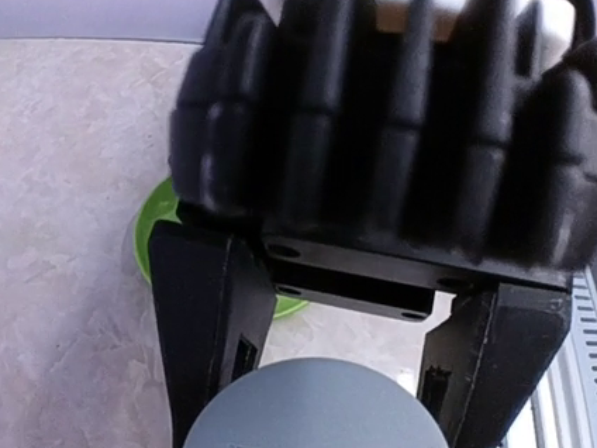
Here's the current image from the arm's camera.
**Question:** Is point (151,251) at less than 0.2 m from the camera?
**Answer:** Yes.

**Question:** Is point (88,2) at less than 0.3 m from the camera?
**Answer:** No.

**Question:** Is point (265,376) at less than 0.05 m from the camera?
**Answer:** No.

**Question:** Is point (463,327) at less than 0.18 m from the camera?
**Answer:** Yes.

**Question:** Is point (461,400) at less than 0.19 m from the camera?
**Answer:** Yes.

**Question:** Is point (378,359) at less than 0.7 m from the camera?
**Answer:** Yes.

**Question:** Checking: how far is point (151,251) from point (378,359)? (Unit: m)
**Answer:** About 0.246 m.

